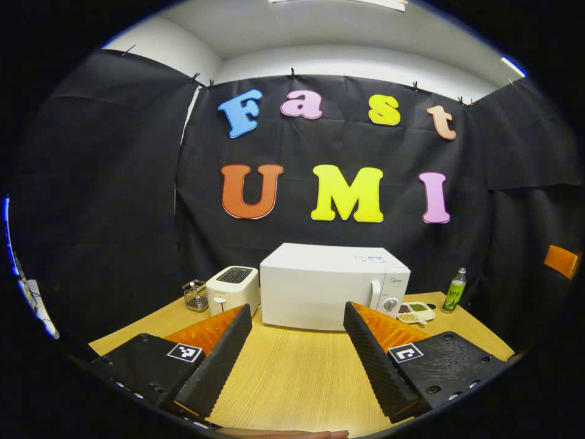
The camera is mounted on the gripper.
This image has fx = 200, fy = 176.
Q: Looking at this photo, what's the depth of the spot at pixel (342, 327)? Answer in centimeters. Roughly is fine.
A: 45 centimeters
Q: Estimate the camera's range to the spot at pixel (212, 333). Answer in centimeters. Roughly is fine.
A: 9 centimeters
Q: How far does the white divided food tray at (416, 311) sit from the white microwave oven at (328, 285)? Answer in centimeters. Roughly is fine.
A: 39 centimeters
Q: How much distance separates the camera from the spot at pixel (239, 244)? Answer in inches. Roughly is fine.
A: 34 inches
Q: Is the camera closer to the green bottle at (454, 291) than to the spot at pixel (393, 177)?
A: yes
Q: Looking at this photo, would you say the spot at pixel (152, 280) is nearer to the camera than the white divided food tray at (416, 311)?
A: no
